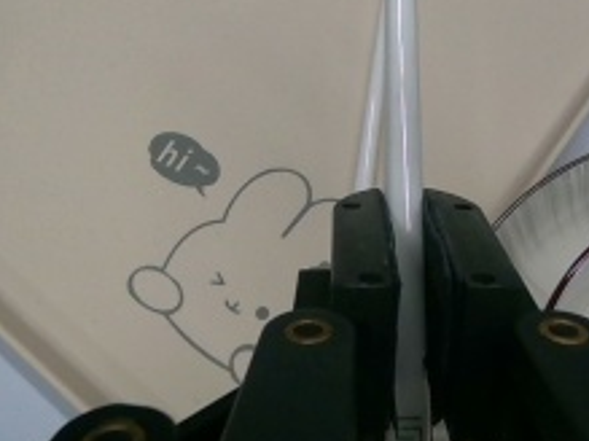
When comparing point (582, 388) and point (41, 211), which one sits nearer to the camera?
point (582, 388)

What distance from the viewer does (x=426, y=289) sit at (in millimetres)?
93

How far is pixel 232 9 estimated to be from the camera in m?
0.25

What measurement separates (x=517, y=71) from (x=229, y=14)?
0.401 ft

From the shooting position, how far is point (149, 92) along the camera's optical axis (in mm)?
242

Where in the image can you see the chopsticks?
[399, 57]

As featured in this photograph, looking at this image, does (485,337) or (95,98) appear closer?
(485,337)

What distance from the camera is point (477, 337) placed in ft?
0.25

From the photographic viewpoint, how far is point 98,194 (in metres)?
0.23

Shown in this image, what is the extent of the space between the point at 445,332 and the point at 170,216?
0.15 m

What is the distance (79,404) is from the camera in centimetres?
19.0

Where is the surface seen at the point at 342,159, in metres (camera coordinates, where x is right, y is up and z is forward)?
(0.019, 0.023, 0.218)

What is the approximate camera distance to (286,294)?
201 mm

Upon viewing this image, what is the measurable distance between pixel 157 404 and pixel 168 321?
27 mm

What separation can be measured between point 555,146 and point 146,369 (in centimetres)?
16.3

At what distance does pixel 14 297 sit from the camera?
0.22m

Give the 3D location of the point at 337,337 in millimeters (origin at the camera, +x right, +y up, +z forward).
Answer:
(5, -14, 70)

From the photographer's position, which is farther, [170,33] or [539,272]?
[170,33]
